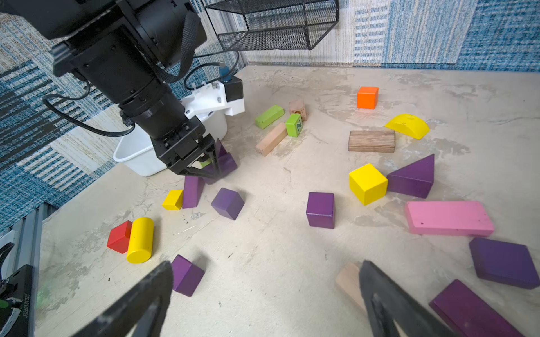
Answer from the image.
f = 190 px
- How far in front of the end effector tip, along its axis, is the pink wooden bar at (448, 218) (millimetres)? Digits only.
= 83
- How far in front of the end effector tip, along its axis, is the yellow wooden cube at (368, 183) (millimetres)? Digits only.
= 127
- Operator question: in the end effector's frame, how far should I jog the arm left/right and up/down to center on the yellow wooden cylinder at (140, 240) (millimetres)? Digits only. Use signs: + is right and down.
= -187, 125
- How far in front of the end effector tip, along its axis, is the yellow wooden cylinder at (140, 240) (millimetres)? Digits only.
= 139
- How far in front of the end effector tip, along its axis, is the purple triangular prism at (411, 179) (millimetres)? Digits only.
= 119
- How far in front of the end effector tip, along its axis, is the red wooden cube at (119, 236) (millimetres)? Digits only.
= 150
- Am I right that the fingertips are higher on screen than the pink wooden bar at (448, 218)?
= no
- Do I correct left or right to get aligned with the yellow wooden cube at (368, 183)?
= right
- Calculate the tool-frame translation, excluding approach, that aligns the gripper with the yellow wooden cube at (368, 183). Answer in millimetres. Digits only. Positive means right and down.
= 115, 25
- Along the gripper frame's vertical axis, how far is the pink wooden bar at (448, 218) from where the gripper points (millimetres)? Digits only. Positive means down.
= 37
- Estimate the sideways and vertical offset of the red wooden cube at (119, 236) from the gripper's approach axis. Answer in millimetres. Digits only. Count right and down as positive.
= -228, 130
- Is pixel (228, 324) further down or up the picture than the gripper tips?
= down
